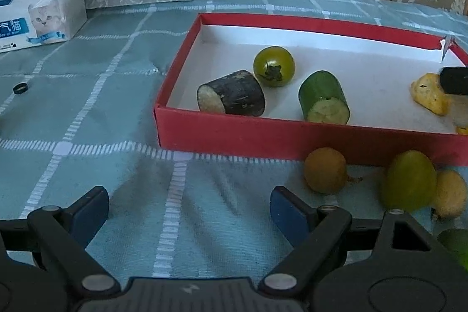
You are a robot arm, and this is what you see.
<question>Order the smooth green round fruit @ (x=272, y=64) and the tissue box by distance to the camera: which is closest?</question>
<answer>the smooth green round fruit</answer>
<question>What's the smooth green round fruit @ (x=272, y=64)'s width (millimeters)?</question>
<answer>roughly 35mm</answer>
